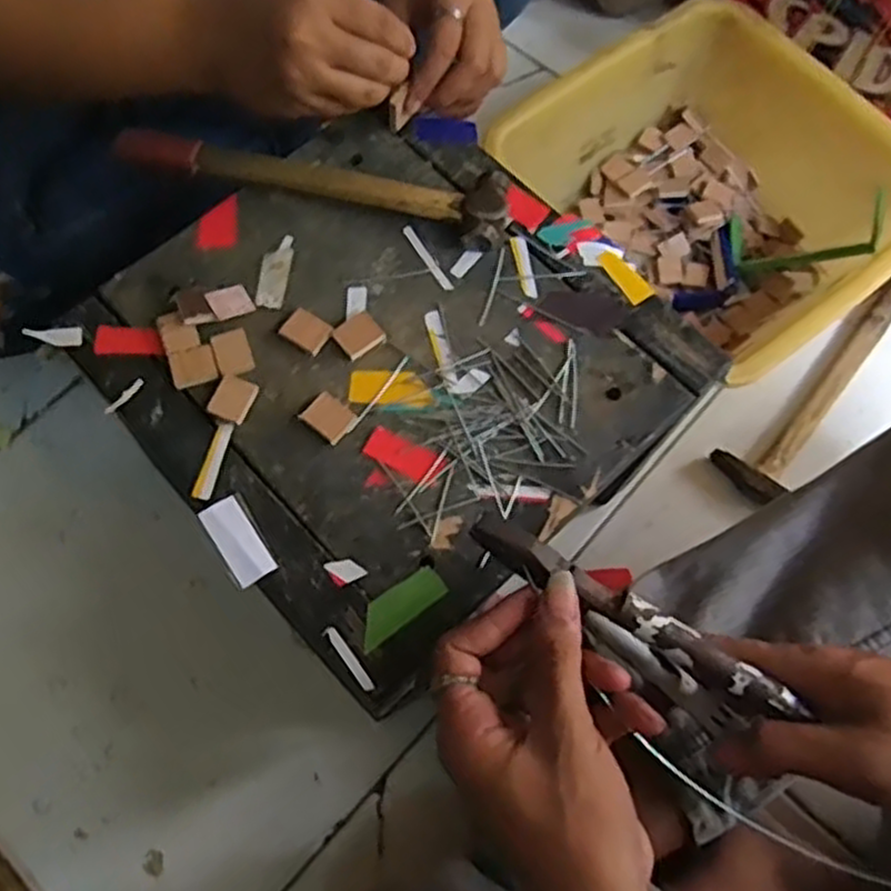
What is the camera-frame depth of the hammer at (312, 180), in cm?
47.4
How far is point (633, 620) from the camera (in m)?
0.356
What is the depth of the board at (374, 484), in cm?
43.8
